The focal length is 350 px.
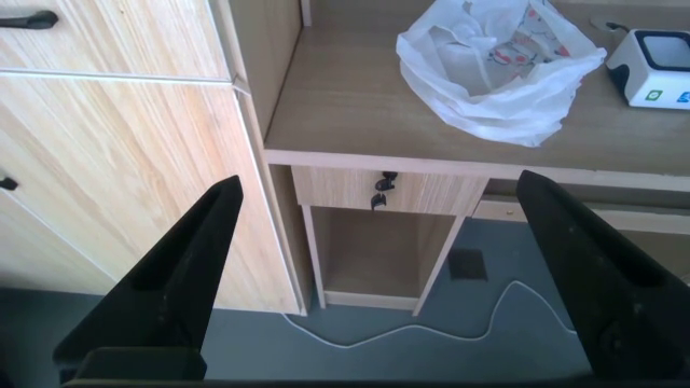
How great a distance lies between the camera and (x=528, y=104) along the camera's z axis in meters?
0.46

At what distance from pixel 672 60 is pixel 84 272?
133.1 cm

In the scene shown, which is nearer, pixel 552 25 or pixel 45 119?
pixel 45 119

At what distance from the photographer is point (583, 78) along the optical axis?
0.59 meters

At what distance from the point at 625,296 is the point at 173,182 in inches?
23.81

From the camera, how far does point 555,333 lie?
1049 millimetres

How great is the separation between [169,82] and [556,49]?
57.7cm

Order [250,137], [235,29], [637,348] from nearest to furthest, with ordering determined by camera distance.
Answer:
[637,348] → [235,29] → [250,137]

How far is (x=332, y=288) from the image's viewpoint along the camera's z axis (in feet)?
3.36

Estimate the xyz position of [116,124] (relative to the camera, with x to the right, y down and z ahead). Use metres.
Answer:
(-0.307, -0.101, 0.475)

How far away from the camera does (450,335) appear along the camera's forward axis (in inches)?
41.22

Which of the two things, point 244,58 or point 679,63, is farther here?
point 679,63

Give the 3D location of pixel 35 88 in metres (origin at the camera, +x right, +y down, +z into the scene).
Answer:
(-0.380, -0.136, 0.431)

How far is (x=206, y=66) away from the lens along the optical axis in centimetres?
38.5

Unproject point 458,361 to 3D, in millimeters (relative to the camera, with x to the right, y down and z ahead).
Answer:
(331, 468, 1005)

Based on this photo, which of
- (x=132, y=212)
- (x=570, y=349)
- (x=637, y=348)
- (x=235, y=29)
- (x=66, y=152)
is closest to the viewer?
(x=637, y=348)

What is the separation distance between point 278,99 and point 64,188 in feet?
1.34

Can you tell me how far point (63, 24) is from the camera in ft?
1.19

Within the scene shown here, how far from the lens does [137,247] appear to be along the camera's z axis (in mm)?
786

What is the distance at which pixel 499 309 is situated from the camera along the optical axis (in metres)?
1.09

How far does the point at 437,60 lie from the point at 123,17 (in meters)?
0.44

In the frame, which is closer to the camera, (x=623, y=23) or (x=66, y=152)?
(x=66, y=152)

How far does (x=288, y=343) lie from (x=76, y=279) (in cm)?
64.0
